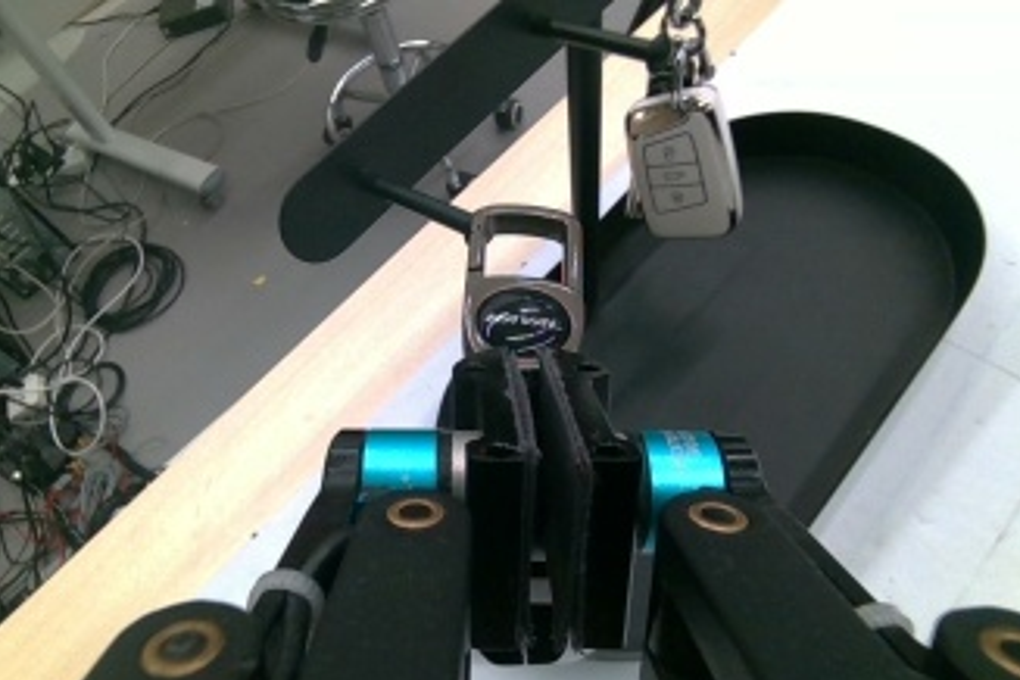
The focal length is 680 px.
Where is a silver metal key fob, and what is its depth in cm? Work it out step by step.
Location: (675, 126)
Edge pixels: (633, 172), (735, 155)
Size in pixels = √((735 - 633)² + (172 - 155)²) = 103 px
Real size ≈ 3.7 cm
Depth = focal length × real size / size in pixels = 680 × 3.7 / 103 = 24.4 cm
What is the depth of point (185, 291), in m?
1.32
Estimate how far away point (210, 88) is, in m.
1.66
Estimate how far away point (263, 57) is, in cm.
167.2
